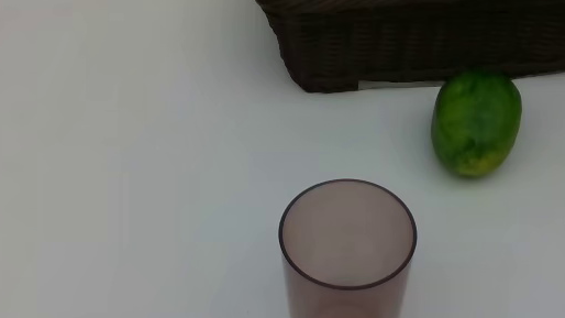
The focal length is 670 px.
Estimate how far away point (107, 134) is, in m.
0.522
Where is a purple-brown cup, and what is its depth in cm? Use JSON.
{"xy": [349, 270], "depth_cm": 38.9}
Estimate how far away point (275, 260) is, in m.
0.450
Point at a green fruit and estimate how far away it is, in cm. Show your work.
Pixel: (476, 123)
Edges: (467, 177), (484, 72)
Size in the image = √((484 - 467)² + (177 - 72)²) = 106 px
Actual size ≈ 7.4 cm
Distance = focal length · actual size / size in the image = 670 · 7.4 / 106 = 46.8 cm
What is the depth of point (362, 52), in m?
0.514
